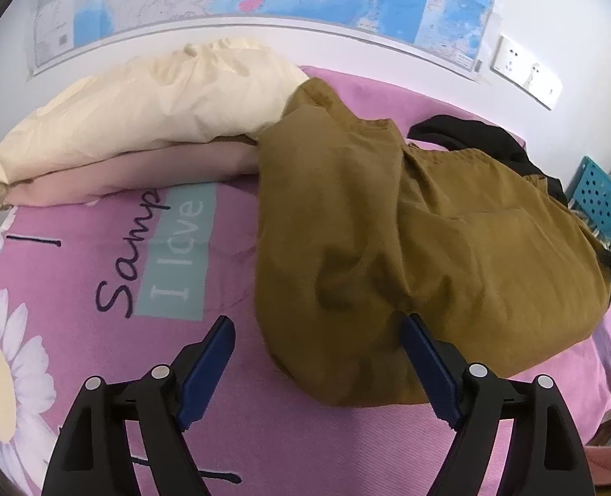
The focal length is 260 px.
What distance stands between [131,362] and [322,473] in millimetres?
116

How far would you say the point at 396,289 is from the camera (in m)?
0.107

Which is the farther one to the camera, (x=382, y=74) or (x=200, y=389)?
(x=382, y=74)

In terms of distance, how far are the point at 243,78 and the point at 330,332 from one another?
0.697 feet

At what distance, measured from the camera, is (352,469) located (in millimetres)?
95

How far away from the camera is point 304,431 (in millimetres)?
107

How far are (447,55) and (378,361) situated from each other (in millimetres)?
489

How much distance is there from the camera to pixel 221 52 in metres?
0.210

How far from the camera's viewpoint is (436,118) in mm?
391

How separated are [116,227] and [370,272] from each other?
189 mm

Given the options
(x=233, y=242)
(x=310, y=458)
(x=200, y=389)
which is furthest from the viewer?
(x=233, y=242)

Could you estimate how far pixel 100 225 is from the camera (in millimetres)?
164

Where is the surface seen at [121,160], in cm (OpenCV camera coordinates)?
(-15.8, -7.5, 17.3)

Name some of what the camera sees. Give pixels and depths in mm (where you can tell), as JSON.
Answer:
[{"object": "pink bed sheet", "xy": [274, 443], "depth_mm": 100}, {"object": "olive-brown garment", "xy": [423, 240]}]

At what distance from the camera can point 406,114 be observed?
1.304 ft

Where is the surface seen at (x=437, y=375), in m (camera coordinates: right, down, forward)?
(0.044, 0.043, 0.071)

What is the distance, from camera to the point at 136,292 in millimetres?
139

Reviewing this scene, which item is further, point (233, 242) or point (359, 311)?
point (233, 242)
